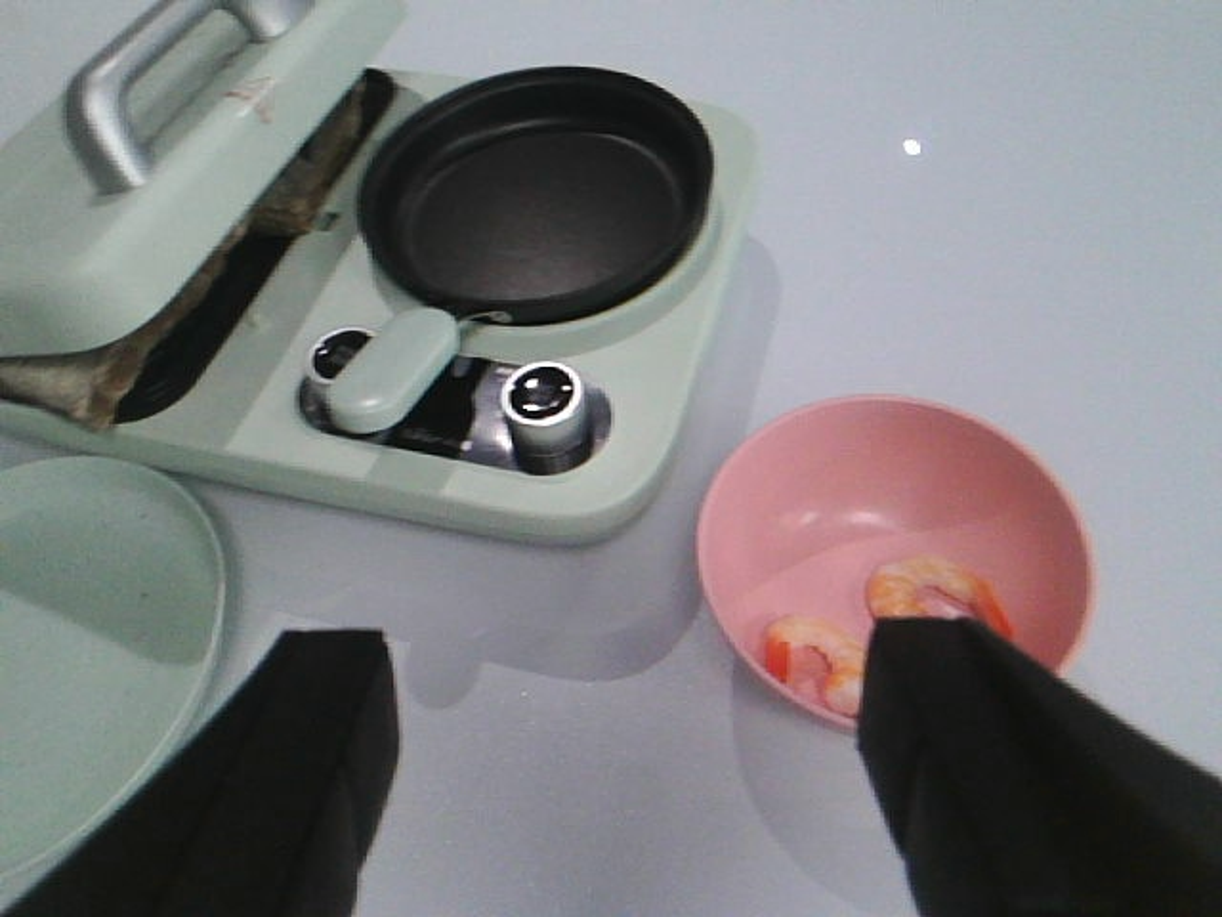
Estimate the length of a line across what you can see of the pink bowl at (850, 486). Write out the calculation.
Real size: about 13.2 cm
Edges: (708, 599), (1069, 500)
Size in the image = sqrt((1069 - 708)^2 + (599 - 500)^2) = 374 px
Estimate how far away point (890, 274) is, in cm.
48.4
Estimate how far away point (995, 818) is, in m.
0.075
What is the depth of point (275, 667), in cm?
9.3
